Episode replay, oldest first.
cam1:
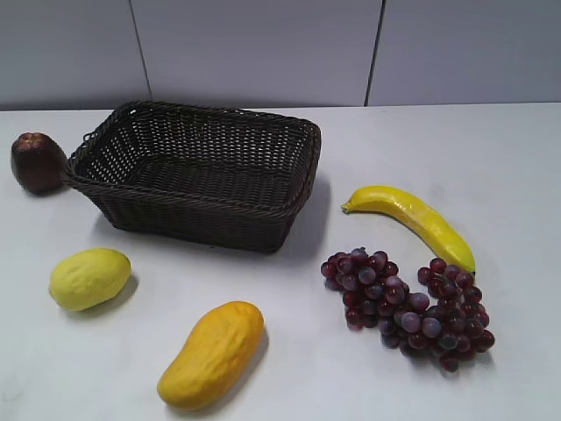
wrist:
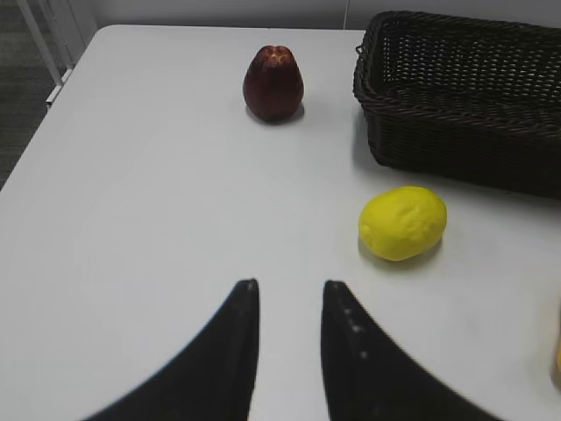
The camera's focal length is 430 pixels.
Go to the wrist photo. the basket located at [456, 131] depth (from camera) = 386 mm.
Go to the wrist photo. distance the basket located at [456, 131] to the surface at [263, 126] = 213 mm.
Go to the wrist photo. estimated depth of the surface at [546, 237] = 394 mm.
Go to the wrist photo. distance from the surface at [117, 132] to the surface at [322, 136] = 234 mm.
